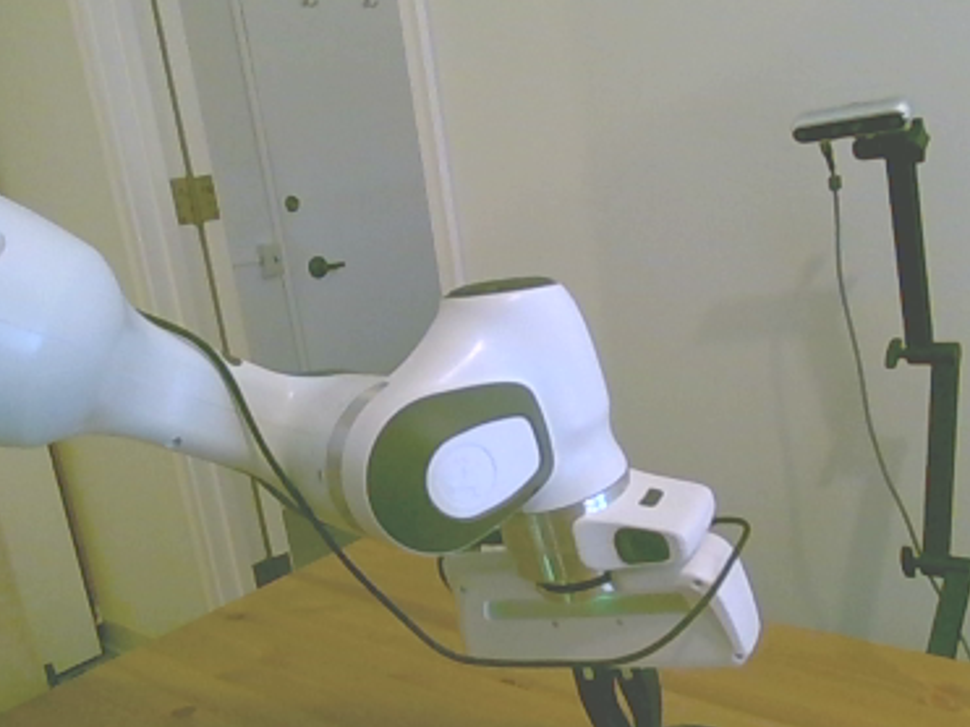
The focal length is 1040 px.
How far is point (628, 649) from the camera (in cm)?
64.8
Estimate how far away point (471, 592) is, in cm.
68.4
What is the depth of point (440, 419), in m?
0.534
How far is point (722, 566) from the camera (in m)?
0.607
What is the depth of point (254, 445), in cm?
60.7
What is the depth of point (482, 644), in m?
0.698
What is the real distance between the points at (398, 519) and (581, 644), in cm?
18.6
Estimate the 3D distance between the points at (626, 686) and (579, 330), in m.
0.237
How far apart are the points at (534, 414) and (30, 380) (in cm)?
25.1
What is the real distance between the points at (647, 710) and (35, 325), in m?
0.435
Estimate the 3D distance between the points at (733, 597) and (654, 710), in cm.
11.9
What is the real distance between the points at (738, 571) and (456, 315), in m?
0.227
